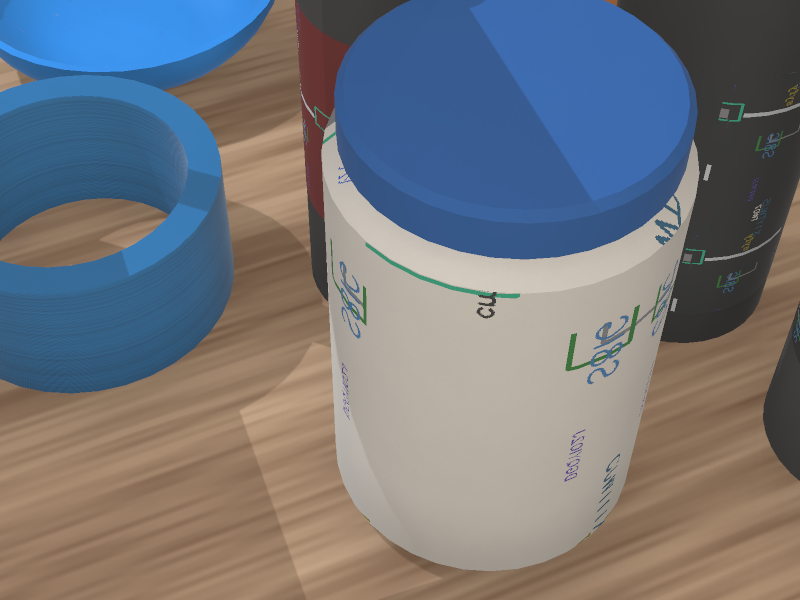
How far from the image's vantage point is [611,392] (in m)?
0.330

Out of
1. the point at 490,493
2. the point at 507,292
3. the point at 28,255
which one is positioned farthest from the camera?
the point at 28,255

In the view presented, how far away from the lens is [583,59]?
12.12 inches

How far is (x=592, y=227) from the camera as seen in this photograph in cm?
28.2

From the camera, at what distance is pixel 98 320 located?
40.2 centimetres

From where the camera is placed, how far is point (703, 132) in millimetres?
372

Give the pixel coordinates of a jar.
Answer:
[500, 267]

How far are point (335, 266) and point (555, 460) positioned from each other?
0.075m

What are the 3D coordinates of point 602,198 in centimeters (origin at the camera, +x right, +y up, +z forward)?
(4.2, 2.1, 27.9)

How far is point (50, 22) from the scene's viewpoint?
53.9 cm

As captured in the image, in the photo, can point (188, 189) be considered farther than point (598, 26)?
Yes

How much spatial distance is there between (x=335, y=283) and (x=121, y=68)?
18.6 cm

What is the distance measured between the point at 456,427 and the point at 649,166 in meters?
0.083

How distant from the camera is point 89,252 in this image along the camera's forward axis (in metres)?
0.465

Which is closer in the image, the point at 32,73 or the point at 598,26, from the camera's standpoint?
the point at 598,26

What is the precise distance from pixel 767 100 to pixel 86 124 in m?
0.224

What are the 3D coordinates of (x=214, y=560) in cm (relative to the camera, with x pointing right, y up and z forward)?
(-5.3, -7.5, 38.8)

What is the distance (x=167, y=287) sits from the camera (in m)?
0.409
